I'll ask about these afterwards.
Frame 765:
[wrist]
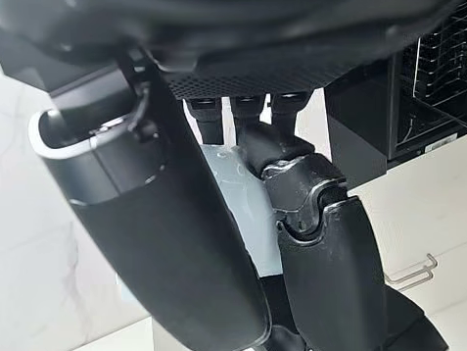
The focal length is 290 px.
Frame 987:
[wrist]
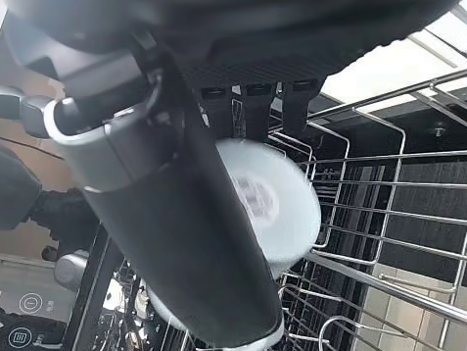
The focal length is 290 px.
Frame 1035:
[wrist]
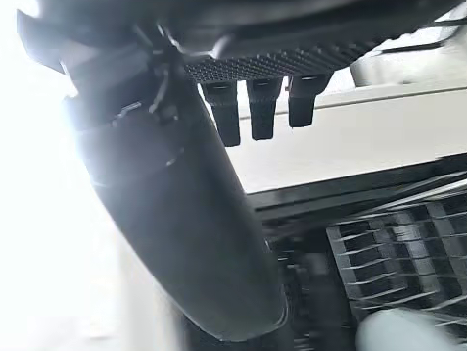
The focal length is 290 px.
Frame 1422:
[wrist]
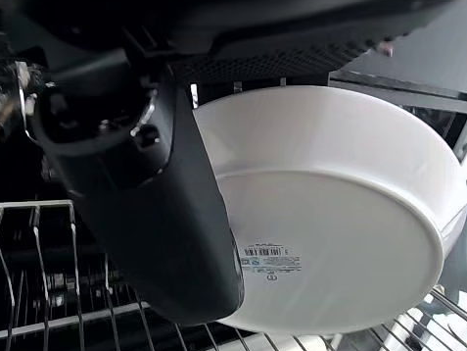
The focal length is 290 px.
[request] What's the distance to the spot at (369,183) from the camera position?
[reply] about 108 millimetres
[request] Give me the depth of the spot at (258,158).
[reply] about 107 millimetres
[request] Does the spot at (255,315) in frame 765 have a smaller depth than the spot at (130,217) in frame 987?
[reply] no
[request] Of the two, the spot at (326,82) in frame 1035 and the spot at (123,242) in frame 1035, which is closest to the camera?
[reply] the spot at (326,82) in frame 1035
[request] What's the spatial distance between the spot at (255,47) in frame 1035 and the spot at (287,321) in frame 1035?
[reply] about 335 millimetres
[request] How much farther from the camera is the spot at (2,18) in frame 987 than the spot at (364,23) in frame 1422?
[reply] 118 millimetres
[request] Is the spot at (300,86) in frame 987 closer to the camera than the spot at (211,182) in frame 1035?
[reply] no
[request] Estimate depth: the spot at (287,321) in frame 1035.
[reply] about 329 millimetres
